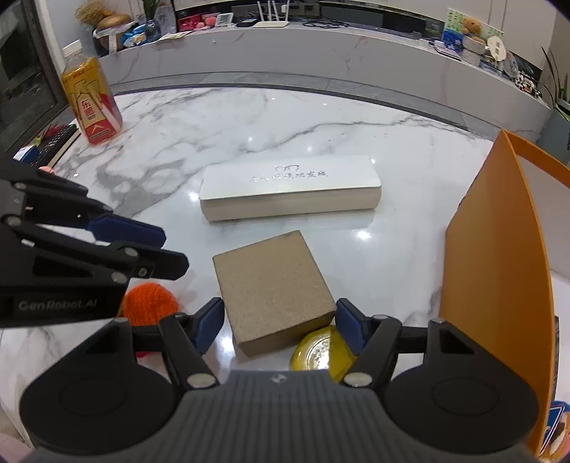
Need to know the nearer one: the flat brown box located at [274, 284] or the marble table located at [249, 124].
The flat brown box.
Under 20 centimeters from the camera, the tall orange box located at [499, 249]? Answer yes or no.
Yes.
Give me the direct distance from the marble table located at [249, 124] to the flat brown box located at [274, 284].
Approximately 25.2 centimeters.
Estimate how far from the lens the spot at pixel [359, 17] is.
Approximately 113.8 centimeters.
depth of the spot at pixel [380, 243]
Approximately 21.2 centimeters.
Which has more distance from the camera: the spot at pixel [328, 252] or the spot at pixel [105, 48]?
The spot at pixel [105, 48].
